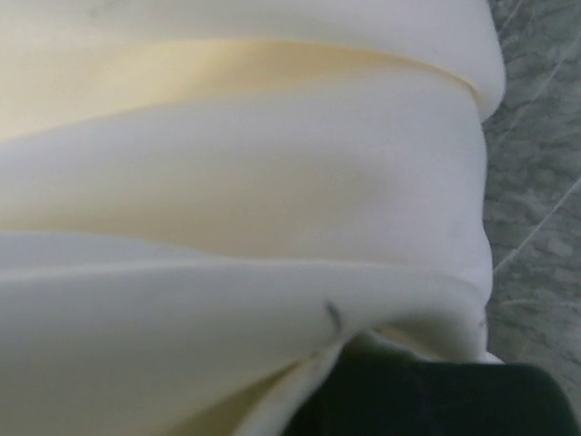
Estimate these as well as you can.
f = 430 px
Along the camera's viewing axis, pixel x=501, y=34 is 7.9 inches out.
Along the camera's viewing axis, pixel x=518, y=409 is 1.3 inches out.
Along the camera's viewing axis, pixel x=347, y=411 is 1.2 inches out.
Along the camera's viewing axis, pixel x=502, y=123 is 7.9 inches out.
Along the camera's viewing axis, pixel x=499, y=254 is 8.1 inches out.
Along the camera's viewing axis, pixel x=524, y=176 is 7.6 inches out.
